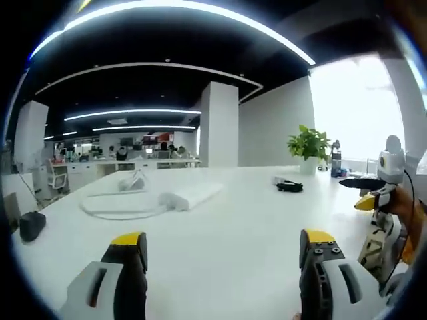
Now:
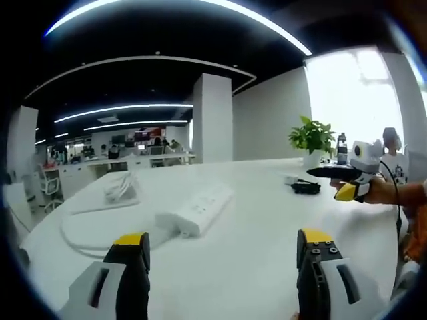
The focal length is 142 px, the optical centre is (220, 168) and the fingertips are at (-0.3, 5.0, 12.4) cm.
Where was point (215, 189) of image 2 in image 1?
[213, 187]
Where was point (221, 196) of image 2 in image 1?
[218, 193]
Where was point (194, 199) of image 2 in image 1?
[195, 194]
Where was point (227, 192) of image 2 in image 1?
[224, 190]
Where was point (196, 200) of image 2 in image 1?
[196, 195]
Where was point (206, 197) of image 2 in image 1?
[205, 193]
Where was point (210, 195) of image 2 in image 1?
[209, 191]
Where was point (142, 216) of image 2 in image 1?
[149, 201]
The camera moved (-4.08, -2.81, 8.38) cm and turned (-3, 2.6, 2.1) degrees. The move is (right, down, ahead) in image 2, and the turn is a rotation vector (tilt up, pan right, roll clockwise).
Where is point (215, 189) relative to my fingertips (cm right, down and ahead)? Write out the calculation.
Same point in image 1: (213, 187)
Lens distortion: small
With the camera's turn undone = (213, 187) rotated by (3, -2.6, -2.1) degrees = (207, 180)
Disparity in y = 180 - 189 = -9 px, too small to triangulate
Depth by eye: about 35.5 cm
Right of the camera: about -1.3 cm
Down from the camera: about 5.4 cm
Offset = (right, down, depth) - fingertips = (-1.3, 5.4, 35.5) - (-0.3, 5.0, 12.4) = (-1.0, 0.4, 23.1) cm
If I closed now, would that point be between the fingertips? no
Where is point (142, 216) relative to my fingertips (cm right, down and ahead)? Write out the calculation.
Same point in image 1: (149, 201)
Lens distortion: too large to triangulate
Depth by eye: about 25.6 cm
Right of the camera: about -16.5 cm
Down from the camera: about 10.2 cm
Offset = (right, down, depth) - fingertips = (-16.5, 10.2, 25.6) - (-0.3, 5.0, 12.4) = (-16.2, 5.2, 13.2) cm
If I closed now, would that point be between the fingertips? no
